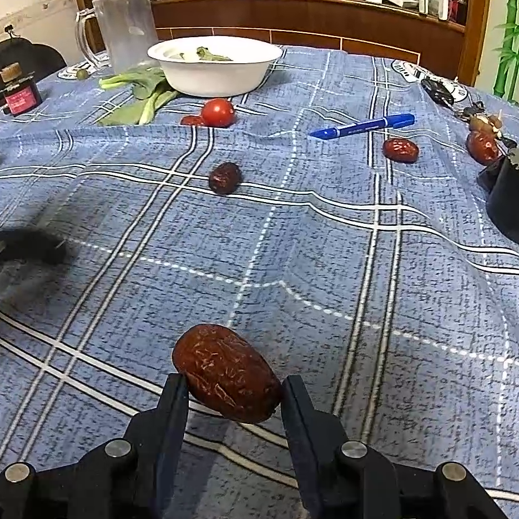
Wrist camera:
Using top-left origin pixel coordinates, which of the larger wrinkled red-brown jujube near (226, 371) or the round red tomato near (217, 112) has the maximum vertical coordinate? Answer: The larger wrinkled red-brown jujube
Suppose the robot wants the glossy red jujube near (402, 149) dead centre in its view. Should it rotate the camera left or right? Answer: Right
